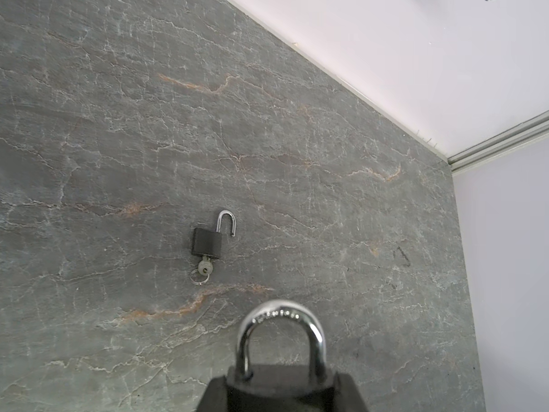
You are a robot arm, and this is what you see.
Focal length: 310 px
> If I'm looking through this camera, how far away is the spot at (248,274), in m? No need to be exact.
0.37
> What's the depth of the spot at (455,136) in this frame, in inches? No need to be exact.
30
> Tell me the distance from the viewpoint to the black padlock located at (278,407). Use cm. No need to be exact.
8
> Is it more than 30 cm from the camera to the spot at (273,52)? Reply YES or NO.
YES
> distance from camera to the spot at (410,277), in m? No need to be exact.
0.55
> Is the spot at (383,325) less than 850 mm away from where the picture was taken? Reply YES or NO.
YES
